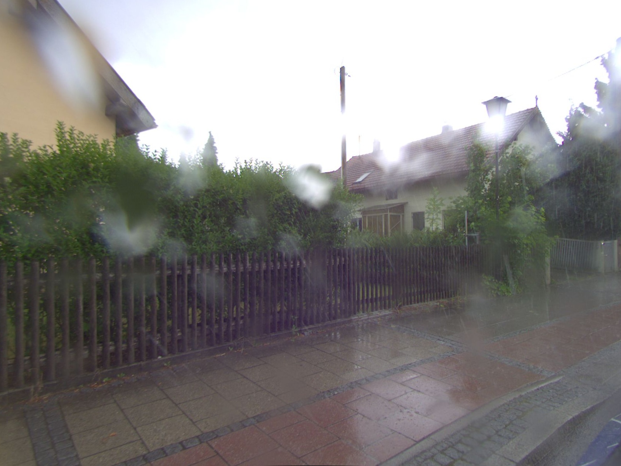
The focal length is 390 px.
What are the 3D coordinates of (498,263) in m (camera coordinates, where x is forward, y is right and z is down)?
(8.52, 4.16, 0.65)

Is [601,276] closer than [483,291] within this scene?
No

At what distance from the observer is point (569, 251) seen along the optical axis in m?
14.5

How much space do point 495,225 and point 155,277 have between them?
7.32 meters

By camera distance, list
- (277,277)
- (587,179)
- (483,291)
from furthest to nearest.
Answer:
(587,179)
(483,291)
(277,277)

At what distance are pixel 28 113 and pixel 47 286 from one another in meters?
5.62

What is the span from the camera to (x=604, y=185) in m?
12.8

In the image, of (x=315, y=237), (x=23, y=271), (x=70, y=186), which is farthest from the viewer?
(x=315, y=237)

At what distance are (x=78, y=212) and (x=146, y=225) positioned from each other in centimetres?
62

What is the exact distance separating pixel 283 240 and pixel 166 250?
152 cm

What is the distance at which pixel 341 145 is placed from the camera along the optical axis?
33.8 feet

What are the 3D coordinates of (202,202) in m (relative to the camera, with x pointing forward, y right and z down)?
(4.39, -1.23, -0.33)

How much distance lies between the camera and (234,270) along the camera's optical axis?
446 centimetres

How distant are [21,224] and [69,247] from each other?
1.31 feet

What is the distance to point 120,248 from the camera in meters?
3.91

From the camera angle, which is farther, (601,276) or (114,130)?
(601,276)

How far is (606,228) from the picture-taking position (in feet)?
43.6

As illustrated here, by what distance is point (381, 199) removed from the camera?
22048 mm

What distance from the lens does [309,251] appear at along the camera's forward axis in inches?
205

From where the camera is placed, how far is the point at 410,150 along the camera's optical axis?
23877mm

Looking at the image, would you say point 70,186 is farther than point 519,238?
No

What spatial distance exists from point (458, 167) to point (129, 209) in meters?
16.2

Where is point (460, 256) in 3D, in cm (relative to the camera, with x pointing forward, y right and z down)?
(774, 303, 45)
